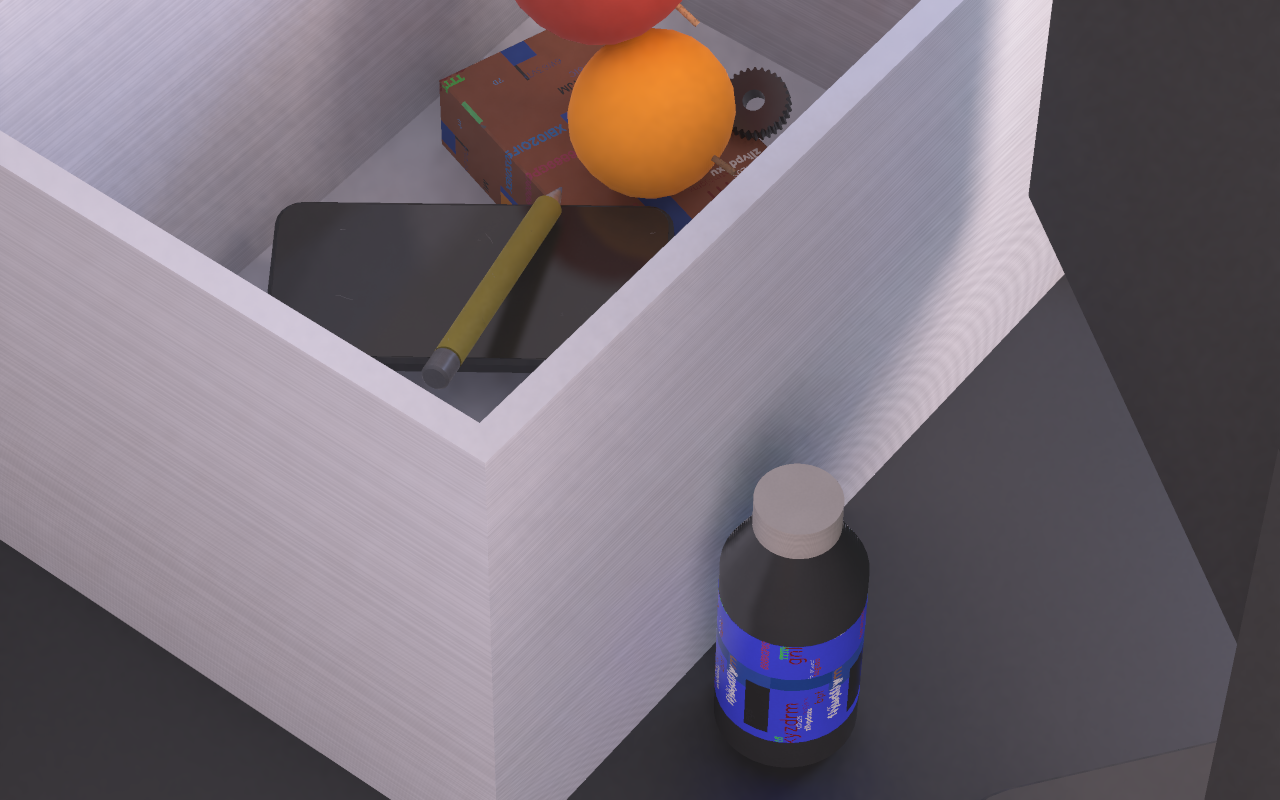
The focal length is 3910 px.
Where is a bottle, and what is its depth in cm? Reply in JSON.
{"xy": [791, 622], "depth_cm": 129.9}
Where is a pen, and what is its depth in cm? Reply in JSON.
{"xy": [492, 291], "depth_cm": 141.4}
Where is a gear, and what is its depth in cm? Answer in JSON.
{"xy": [770, 109], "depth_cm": 149.5}
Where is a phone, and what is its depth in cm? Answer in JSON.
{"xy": [438, 264], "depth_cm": 145.5}
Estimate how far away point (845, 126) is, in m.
1.265
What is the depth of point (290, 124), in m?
1.482
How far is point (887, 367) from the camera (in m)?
1.404
